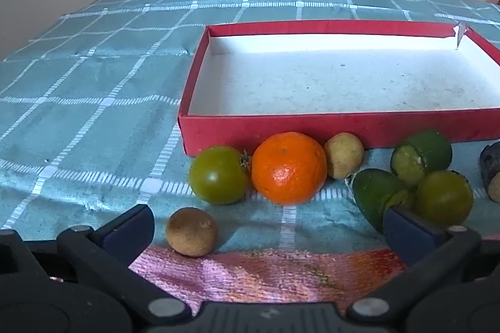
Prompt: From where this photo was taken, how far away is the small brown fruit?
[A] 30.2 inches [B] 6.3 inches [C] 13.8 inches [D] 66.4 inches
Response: B

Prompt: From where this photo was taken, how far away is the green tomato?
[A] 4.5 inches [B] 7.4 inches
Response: B

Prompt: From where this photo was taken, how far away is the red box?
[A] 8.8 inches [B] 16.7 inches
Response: A

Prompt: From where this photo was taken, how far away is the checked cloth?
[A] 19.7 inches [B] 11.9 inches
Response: B

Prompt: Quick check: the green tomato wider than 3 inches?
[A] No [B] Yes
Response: A

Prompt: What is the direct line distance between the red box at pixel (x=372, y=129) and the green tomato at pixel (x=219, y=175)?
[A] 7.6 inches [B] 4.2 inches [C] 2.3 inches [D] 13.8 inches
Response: B

